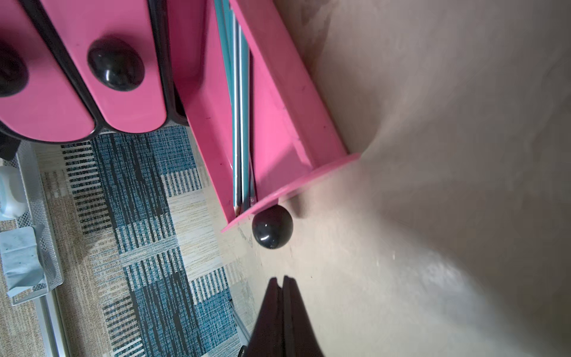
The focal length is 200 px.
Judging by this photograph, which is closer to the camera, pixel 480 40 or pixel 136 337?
pixel 480 40

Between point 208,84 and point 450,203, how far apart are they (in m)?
0.23

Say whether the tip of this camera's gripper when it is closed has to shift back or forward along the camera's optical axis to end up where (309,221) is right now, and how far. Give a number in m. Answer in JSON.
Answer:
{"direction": "forward", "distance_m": 0.056}

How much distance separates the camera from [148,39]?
0.468 feet

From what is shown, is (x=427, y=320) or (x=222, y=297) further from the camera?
(x=222, y=297)

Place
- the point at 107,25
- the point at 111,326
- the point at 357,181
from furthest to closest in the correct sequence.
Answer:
the point at 111,326, the point at 107,25, the point at 357,181

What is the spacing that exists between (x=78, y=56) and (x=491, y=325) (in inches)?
9.90

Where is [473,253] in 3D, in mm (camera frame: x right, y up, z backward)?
(66, -25, -69)

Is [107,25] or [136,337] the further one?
[136,337]

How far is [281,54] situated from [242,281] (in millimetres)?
425

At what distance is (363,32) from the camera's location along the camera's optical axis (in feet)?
0.27

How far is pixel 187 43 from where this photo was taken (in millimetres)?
197

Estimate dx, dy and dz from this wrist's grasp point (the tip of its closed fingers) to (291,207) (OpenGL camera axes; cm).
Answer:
(0.7, 2.6, -7.5)

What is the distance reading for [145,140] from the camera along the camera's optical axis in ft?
2.04

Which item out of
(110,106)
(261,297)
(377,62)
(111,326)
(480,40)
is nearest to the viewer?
(480,40)

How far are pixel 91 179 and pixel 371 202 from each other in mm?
733

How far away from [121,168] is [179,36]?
561mm

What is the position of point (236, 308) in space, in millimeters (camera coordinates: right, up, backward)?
(-128, -347, -568)

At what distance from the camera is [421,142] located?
75mm

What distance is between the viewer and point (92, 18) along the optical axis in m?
0.12

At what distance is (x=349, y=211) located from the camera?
11.4 centimetres

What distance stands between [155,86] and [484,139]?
0.21 metres

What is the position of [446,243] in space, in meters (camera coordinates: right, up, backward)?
(0.062, -0.023, -0.076)

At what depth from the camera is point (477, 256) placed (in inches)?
2.70

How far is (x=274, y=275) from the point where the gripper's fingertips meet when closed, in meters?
0.16

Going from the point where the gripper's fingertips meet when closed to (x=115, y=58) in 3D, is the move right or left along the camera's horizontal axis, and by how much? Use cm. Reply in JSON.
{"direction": "left", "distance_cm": 11.0}

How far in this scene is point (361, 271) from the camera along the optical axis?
0.384ft
